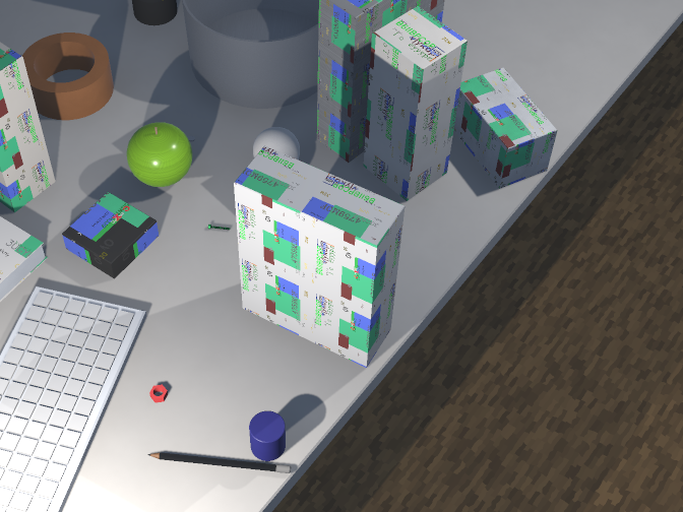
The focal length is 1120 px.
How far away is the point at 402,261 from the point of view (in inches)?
50.95

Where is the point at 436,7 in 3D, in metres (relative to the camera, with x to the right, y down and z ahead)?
(0.112, -0.293, 1.321)

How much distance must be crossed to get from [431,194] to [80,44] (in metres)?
0.491

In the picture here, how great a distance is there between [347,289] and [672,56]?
5.715 feet

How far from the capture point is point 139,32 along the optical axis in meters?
1.521

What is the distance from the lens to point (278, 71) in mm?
1390

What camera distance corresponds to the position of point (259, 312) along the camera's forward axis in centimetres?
123.4

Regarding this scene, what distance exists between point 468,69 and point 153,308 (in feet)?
1.793

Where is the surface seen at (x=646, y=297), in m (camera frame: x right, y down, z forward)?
(0.592, 0.080, 2.176)

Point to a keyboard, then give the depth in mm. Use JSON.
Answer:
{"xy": [38, 407], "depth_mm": 1144}

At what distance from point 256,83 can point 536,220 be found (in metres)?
1.026

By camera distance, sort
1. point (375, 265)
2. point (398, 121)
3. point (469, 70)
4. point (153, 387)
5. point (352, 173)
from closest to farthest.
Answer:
point (375, 265)
point (153, 387)
point (398, 121)
point (352, 173)
point (469, 70)

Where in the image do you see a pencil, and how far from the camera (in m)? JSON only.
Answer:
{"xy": [223, 462], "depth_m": 1.123}

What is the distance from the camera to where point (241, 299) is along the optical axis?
4.118 feet

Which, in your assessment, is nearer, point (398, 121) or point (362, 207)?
point (362, 207)

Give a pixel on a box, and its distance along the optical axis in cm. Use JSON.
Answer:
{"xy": [413, 101], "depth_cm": 122.4}

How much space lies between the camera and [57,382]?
3.815 ft

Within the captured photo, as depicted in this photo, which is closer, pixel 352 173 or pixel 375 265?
pixel 375 265

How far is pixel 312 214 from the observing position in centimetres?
105.7

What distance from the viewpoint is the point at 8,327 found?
1223mm
